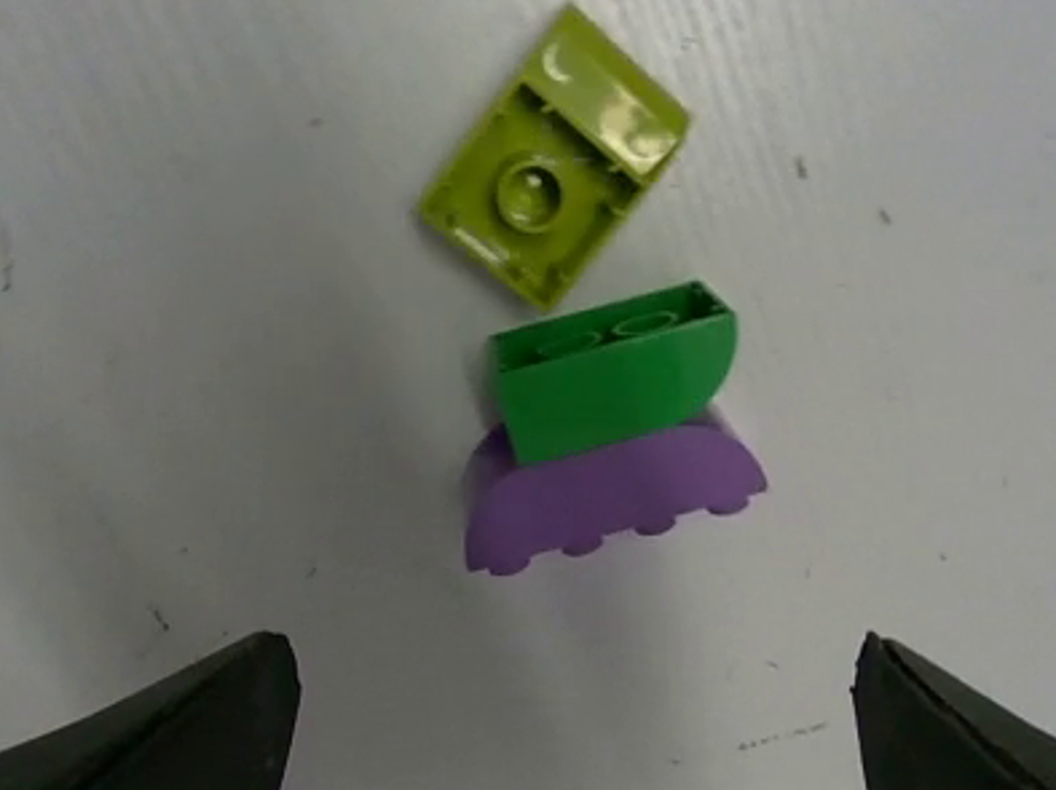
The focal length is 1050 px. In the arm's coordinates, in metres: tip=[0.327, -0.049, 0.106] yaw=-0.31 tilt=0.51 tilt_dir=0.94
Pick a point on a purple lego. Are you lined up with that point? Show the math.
Purple lego: at (558, 504)
Spot straight below the gripper: (530, 496)
Offset right in the image: about 0.006 m
Offset up in the image: about -0.001 m
Image right, in the arm's axes = (cos(yaw), sin(yaw)) = (cos(-0.31), sin(-0.31)) = (0.952, -0.305)
Image up, in the arm's axes = (-sin(yaw), cos(yaw)) = (0.305, 0.952)
Move = offset right * image right + offset up * image up = 0.006 * (0.952, -0.305) + (-0.001) * (0.305, 0.952) = (0.005, -0.003) m
Goal = tip + move = (0.327, -0.049) + (0.005, -0.003) = (0.332, -0.052) m
Distance to move = sqrt(0.005^2 + (-0.003)^2) = 0.006 m
Lined up (within 0.02 m)? 0.006 < 0.02, so yes
